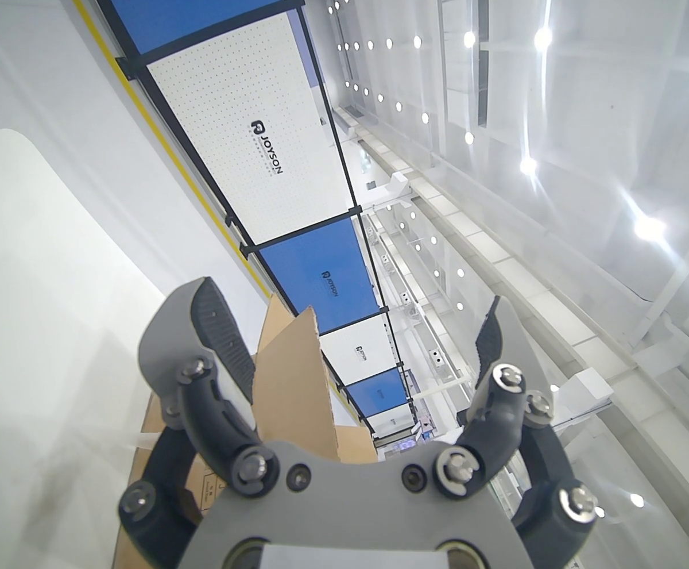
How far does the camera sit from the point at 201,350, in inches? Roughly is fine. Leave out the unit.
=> 3
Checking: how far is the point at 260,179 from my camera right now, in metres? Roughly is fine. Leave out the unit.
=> 2.23
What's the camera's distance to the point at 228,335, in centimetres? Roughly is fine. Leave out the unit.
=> 10
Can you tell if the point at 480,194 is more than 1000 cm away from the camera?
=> No.
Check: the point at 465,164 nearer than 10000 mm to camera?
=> Yes.
